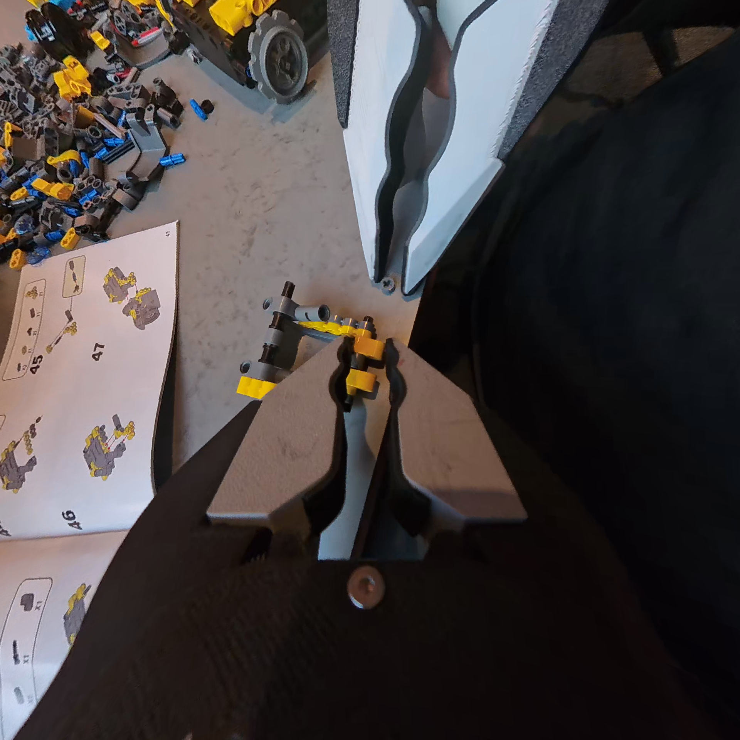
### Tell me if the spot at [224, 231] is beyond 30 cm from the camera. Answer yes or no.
no

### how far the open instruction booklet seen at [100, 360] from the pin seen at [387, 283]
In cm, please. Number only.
17.5

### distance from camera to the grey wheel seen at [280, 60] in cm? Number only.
18.5

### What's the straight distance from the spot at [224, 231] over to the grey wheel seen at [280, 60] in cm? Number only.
10.5

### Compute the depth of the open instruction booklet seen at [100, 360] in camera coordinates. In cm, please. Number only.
18.4

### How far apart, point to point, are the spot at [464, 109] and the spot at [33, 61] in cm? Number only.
39.8

